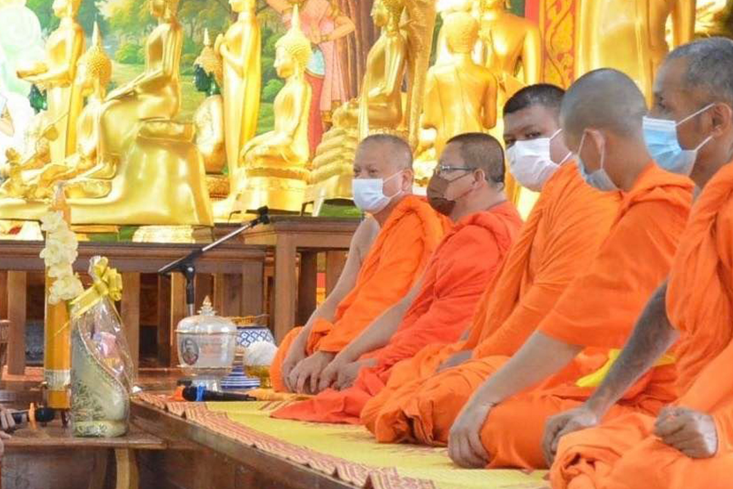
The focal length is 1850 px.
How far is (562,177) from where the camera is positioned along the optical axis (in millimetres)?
4186

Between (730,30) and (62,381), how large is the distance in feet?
16.8

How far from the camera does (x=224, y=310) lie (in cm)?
801

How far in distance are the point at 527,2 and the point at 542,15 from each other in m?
0.13

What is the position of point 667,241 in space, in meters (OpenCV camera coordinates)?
(0.59, -0.01, 3.64)

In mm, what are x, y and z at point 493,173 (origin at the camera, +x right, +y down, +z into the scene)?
(349, -196, 5106)

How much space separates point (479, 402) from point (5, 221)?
21.0 feet

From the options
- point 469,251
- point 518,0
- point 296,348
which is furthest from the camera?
point 518,0

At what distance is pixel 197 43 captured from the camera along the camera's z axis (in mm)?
12044

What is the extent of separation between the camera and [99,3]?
471 inches

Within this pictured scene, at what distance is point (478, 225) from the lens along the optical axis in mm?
5011

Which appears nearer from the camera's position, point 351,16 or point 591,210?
point 591,210

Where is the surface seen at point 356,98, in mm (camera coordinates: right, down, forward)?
(-62, -920, 11662)

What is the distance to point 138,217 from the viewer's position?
29.4 feet

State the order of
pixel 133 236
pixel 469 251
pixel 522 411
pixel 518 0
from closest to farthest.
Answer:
1. pixel 522 411
2. pixel 469 251
3. pixel 133 236
4. pixel 518 0

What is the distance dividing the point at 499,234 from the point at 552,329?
1316 mm

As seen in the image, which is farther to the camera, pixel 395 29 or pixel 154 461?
pixel 395 29

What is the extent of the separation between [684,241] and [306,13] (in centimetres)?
910

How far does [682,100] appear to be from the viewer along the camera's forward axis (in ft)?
11.0

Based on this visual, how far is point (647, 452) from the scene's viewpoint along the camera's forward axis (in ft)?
10.1

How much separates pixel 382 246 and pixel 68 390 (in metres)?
1.07

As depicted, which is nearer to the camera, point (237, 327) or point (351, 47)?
point (237, 327)

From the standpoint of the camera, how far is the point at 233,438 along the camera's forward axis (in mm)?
4157
